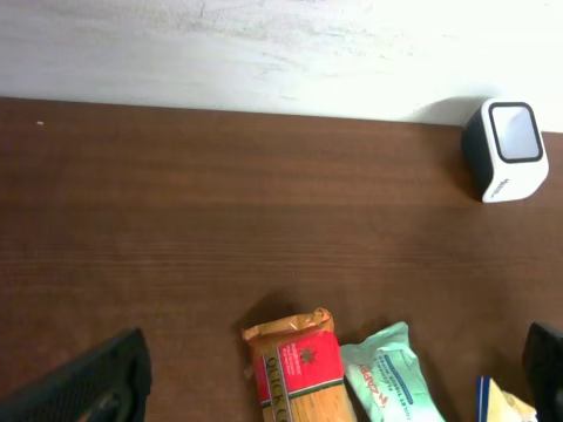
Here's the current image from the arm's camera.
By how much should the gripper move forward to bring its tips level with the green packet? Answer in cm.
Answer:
Roughly 19.3 centimetres.
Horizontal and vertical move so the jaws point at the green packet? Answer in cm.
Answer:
Right: 4.0 centimetres; down: 21.6 centimetres.
